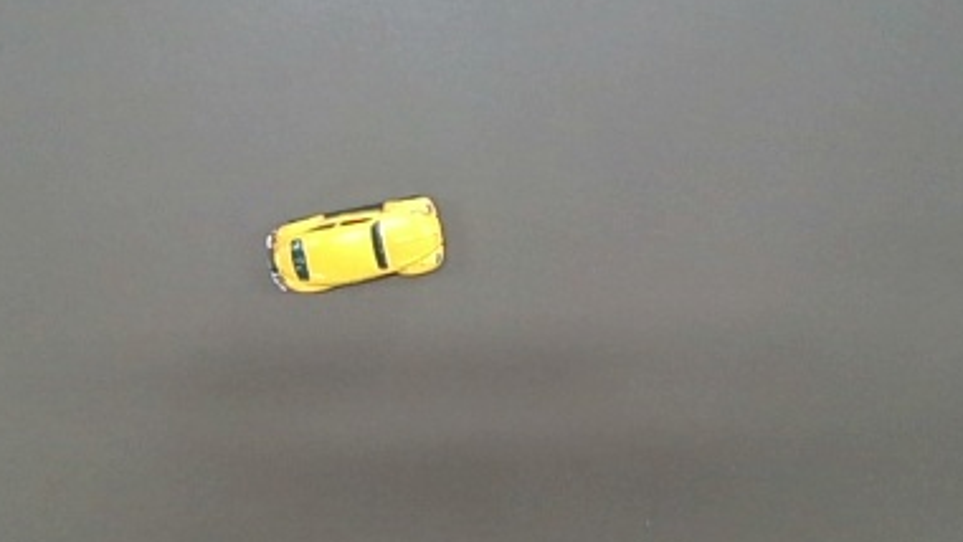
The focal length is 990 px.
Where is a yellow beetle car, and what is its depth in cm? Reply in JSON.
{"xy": [356, 244], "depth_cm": 59.7}
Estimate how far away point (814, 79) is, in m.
0.61
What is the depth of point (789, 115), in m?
0.61
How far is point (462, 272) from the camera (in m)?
0.63
